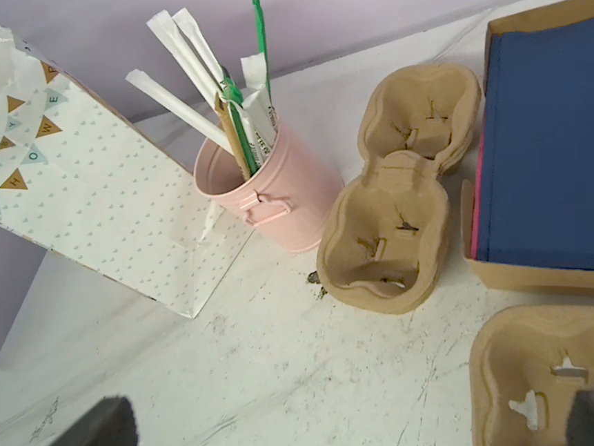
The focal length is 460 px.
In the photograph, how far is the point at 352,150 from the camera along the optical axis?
0.486 m

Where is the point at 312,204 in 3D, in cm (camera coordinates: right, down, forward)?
(1.6, -1.8, 42.7)

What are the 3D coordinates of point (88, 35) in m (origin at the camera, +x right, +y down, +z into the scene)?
(-0.301, -0.260, 0.685)

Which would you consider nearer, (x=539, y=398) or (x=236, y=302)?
(x=539, y=398)

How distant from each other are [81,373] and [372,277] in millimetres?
387

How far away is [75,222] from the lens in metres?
0.409

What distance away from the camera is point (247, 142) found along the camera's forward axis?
333mm

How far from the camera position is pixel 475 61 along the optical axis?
0.435 metres

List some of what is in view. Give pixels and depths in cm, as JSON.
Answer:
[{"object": "tan pulp tray", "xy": [552, 396], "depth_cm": 29.6}]

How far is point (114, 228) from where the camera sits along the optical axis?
1.406 ft

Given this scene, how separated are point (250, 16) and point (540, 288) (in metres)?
0.456

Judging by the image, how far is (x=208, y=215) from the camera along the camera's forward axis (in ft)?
1.564

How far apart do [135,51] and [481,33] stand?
0.496 meters

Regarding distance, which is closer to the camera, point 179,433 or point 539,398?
point 539,398

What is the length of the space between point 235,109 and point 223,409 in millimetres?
271

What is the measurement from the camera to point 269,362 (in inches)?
17.46

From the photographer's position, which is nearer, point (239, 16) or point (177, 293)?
point (177, 293)

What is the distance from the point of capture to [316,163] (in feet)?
1.416
